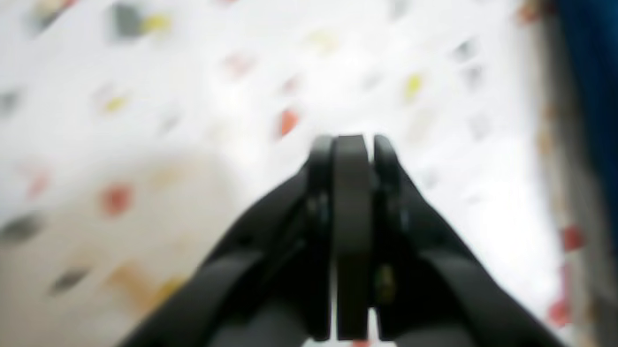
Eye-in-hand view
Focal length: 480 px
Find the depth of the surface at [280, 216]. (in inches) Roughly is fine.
Estimated at 4in.
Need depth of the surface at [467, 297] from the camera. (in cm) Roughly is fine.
7cm.
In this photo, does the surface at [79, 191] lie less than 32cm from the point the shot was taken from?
yes
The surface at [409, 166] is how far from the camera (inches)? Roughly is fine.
Roughly 6in.
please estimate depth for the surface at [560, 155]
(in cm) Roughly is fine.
Roughly 17cm from the viewpoint.
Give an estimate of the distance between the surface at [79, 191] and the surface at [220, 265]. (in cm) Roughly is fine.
Best guess: 9cm.
